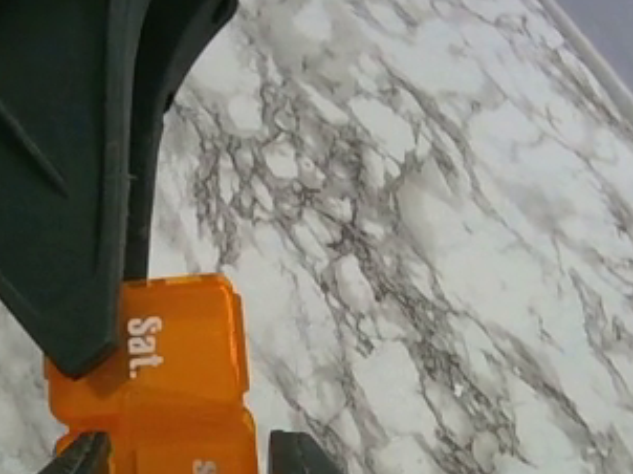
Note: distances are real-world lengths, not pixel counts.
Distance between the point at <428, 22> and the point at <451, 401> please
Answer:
345 millimeters or so.
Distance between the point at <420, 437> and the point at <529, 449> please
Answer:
68 millimeters or so.
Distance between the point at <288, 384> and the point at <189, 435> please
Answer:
262 millimeters or so.
